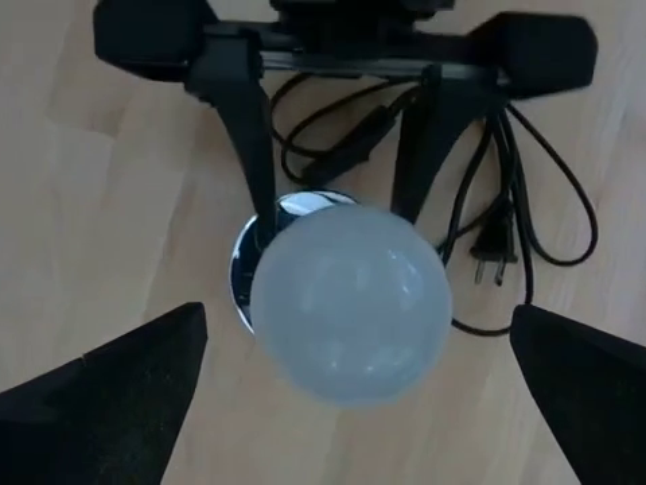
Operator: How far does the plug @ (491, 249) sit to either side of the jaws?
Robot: Looks like 9.6 cm to the right.
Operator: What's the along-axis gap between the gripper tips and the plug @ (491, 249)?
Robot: It's 15.4 cm.
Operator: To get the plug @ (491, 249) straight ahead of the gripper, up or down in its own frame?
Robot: The gripper should go down.
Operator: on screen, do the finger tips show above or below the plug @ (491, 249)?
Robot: The finger tips appear below the plug @ (491, 249) in the image.
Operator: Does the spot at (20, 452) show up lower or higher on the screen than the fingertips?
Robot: The spot at (20, 452) is lower in the picture.
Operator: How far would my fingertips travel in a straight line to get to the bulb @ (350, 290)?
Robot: approx 1.3 cm
